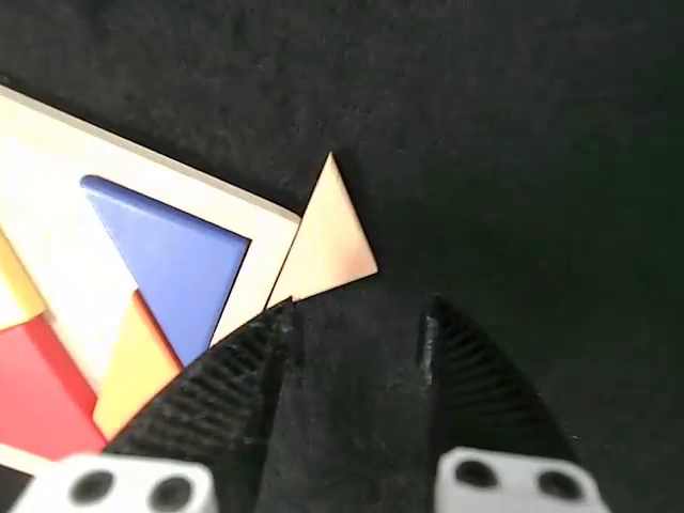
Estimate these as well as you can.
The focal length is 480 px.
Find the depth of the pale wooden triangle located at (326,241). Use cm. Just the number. 13.4
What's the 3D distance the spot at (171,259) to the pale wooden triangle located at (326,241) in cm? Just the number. 4.3
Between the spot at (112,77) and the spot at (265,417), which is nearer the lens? spot at (265,417)
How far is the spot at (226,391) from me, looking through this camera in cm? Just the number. 9.7
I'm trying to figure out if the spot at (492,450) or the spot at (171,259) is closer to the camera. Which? spot at (492,450)
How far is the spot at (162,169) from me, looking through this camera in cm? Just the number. 12.9
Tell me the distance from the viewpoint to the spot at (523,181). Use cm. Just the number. 13.6
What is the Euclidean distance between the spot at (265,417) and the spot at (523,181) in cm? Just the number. 9.2
